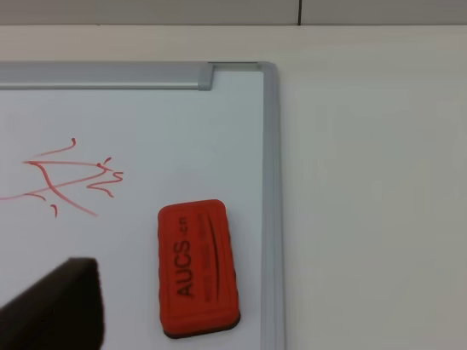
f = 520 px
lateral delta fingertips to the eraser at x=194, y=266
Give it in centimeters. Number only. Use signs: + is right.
-5.4
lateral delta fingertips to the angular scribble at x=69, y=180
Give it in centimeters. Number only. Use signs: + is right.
-17.5
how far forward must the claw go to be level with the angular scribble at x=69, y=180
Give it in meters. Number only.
0.322
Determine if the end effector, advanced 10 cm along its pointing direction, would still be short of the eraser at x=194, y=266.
Yes.
